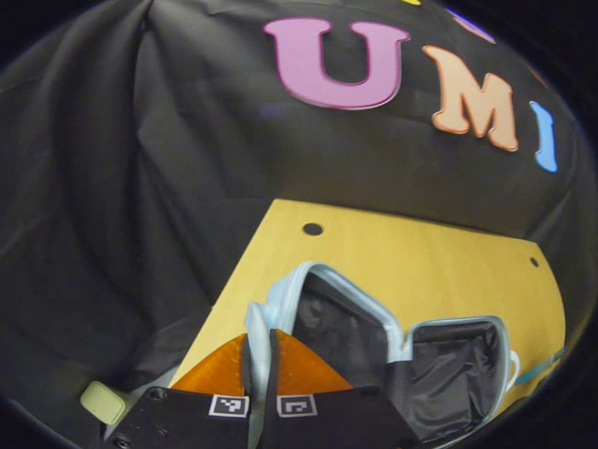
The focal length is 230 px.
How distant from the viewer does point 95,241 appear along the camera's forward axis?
438 mm

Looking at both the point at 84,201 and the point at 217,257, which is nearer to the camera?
the point at 84,201

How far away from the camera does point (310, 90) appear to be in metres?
0.442

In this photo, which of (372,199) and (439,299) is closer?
(439,299)

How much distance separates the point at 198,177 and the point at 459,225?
32.78 inches

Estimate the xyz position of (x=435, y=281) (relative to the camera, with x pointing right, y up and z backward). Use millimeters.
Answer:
(302, -130, -417)

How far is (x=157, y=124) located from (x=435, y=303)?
860 mm

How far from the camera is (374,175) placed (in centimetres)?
56.0

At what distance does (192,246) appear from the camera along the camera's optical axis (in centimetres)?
76.2

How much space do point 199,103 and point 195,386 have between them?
2.144 ft

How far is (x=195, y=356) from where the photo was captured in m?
0.266

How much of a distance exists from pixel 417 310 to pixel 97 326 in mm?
859

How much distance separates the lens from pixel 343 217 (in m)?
0.596

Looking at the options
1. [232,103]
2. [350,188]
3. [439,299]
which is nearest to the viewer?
[439,299]

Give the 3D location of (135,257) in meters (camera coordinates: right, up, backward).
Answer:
(-0.518, -0.114, -0.581)

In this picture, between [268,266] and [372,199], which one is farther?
[372,199]

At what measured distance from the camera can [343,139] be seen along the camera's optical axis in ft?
1.678

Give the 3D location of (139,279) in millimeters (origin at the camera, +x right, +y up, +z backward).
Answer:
(-528, -202, -599)

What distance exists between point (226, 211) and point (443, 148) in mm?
680

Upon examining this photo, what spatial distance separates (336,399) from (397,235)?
1.765 feet

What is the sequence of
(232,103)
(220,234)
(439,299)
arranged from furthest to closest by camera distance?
(220,234), (232,103), (439,299)

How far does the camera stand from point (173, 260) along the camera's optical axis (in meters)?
0.714

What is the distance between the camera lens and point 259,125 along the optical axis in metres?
0.520
